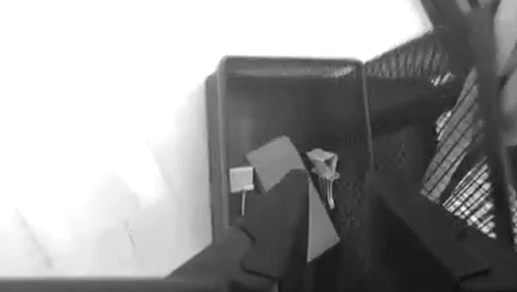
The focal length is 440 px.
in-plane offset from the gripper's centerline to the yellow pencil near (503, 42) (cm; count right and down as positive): (+3.4, -3.8)
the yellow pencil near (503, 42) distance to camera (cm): 9.5
